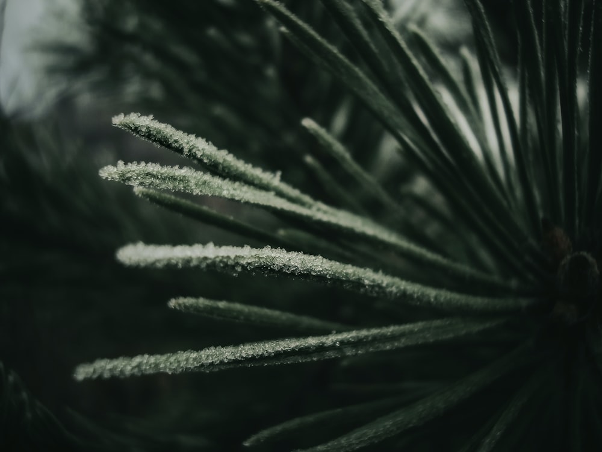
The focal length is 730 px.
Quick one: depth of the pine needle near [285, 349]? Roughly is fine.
7 cm
